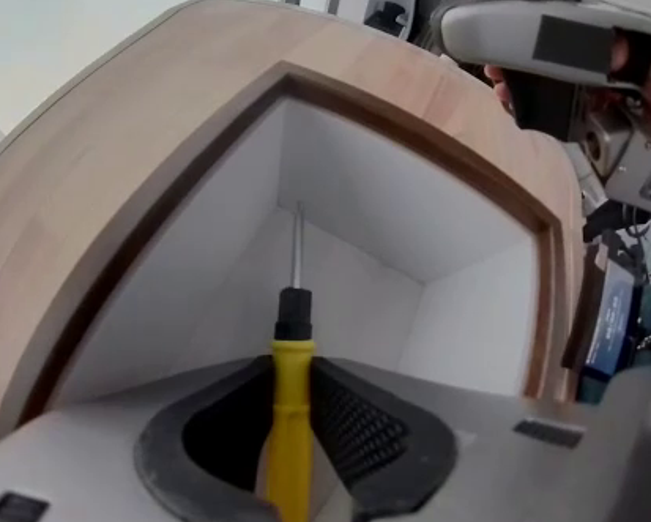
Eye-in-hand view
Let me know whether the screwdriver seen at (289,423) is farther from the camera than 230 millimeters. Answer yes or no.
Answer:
No.
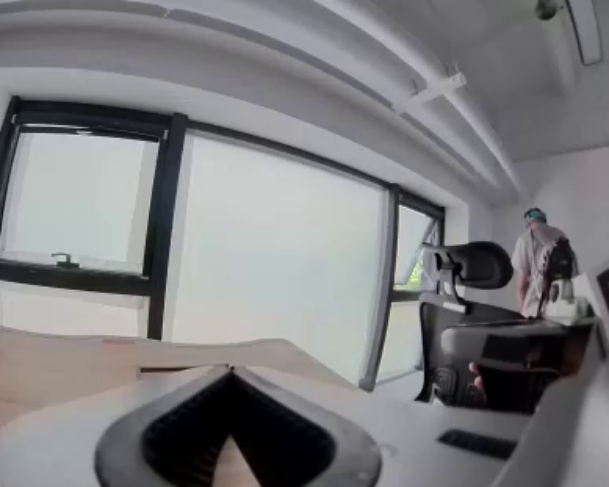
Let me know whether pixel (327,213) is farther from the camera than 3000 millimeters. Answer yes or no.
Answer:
No.
